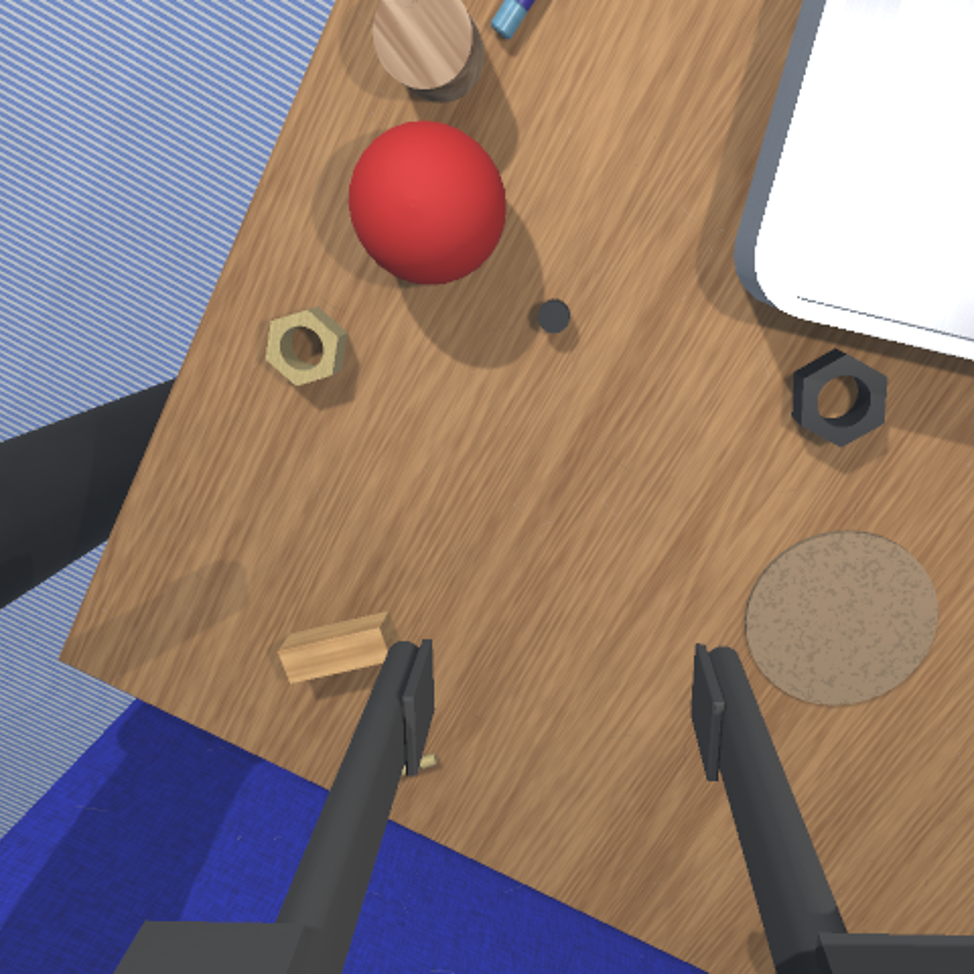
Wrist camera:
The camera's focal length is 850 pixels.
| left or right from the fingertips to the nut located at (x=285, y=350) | Left. |
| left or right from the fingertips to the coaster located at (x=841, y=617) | Right. |
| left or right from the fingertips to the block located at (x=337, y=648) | Left. |
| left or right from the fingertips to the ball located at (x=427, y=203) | Left. |
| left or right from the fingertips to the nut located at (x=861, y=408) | Right. |
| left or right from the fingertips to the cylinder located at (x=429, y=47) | Left. |
